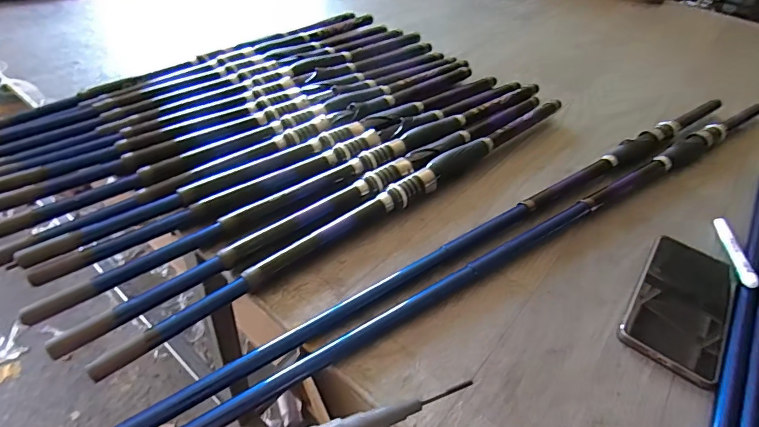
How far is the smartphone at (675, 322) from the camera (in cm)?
40.5
